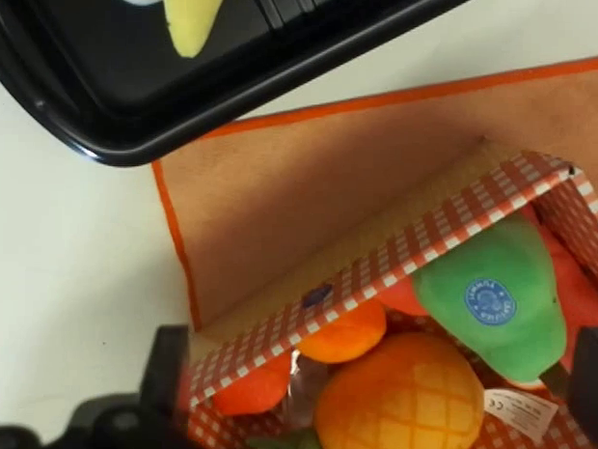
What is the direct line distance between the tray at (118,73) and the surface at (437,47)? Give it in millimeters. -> 165 mm
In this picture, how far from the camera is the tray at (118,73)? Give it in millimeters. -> 366 mm
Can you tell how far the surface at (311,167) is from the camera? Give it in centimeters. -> 40.2 cm
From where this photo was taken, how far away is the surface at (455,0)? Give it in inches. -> 13.3 in
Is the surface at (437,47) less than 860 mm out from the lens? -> yes
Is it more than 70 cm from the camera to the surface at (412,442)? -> no
